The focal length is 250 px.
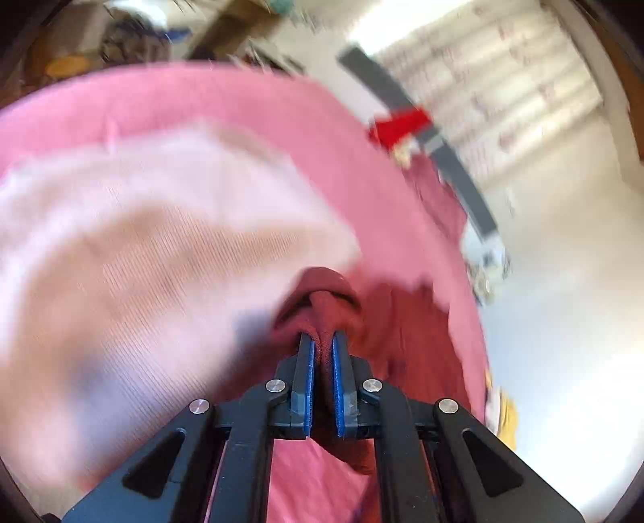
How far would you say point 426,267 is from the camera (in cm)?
77.8

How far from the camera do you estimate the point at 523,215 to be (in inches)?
63.48

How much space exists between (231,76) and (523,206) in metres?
2.281

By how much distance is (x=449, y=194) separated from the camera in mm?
1616

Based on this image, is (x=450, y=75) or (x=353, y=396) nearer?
(x=353, y=396)

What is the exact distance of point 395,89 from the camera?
1.334 meters

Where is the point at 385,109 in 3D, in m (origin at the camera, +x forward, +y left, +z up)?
(1.441, -0.447, 1.128)

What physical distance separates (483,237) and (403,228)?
5.001ft

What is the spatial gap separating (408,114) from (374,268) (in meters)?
1.464

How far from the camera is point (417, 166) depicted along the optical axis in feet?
4.974

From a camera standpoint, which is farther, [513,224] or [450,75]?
[513,224]

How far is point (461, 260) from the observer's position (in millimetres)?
1557

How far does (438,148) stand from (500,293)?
1.409 meters

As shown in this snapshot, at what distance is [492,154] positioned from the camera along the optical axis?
4.664 feet

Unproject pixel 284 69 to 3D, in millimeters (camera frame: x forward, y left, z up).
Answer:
(1077, 219, 1159)

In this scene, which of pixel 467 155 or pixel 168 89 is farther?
pixel 467 155

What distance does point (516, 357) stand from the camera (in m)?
1.377
